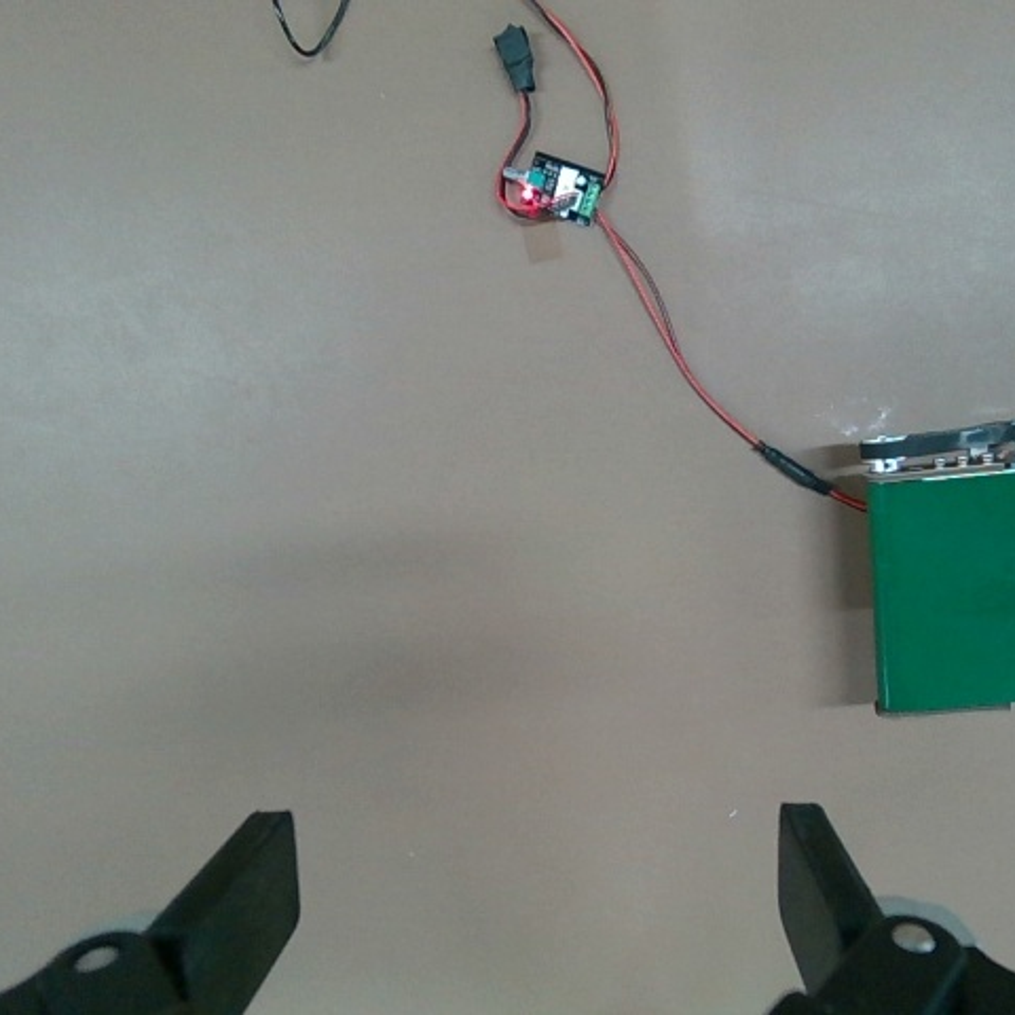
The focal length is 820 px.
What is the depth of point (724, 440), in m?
0.57
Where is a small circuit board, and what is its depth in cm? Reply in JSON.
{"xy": [567, 189], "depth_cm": 53.2}
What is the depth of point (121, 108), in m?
0.55
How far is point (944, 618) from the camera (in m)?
0.51
